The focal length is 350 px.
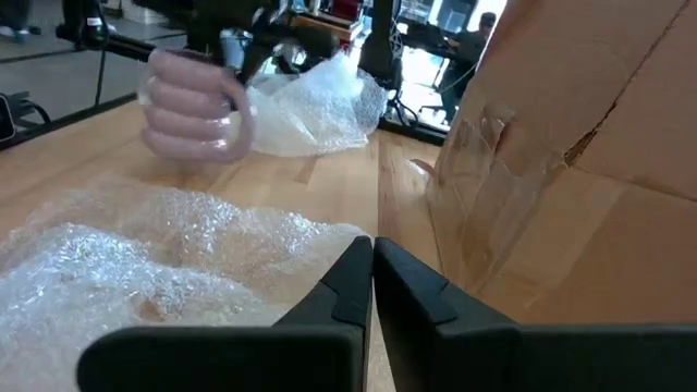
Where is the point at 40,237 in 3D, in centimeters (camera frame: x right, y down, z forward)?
(-22.8, 3.0, 25.9)

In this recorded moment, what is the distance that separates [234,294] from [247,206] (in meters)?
0.125

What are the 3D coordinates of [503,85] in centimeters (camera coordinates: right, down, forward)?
(14.7, -10.6, 33.2)

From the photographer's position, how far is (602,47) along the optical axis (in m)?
0.213

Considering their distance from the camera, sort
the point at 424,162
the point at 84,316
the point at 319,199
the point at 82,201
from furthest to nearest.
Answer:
the point at 424,162, the point at 319,199, the point at 82,201, the point at 84,316

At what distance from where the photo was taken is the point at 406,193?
0.504 meters

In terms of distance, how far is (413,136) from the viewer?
0.741 meters

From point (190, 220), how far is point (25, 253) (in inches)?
4.46

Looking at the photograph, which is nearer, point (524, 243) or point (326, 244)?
point (524, 243)

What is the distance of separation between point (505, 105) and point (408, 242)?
171 mm

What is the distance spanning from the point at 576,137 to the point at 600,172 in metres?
0.025

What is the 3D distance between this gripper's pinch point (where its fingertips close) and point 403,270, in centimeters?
2.9

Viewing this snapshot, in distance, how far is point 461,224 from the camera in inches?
13.74

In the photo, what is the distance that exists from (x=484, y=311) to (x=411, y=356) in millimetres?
17

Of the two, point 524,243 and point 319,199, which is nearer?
point 524,243

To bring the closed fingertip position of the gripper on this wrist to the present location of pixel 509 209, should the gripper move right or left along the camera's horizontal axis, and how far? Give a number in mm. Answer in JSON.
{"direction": "right", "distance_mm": 110}

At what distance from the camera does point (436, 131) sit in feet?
2.475

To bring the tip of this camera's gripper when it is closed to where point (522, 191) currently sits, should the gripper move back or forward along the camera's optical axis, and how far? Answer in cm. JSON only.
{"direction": "forward", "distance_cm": 14.5}

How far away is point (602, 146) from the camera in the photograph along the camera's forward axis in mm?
202

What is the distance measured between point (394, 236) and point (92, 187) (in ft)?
0.992

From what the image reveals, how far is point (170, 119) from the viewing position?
1.032ft

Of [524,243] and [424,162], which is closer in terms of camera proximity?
[524,243]

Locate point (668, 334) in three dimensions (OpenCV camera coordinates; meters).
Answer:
(0.033, 0.014, 0.036)

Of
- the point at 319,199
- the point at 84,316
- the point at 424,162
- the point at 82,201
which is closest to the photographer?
the point at 84,316

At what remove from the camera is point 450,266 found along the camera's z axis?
0.350 metres

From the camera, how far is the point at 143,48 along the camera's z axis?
690 millimetres

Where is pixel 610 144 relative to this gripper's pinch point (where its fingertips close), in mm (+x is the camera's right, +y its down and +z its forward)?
(140, -49, 92)
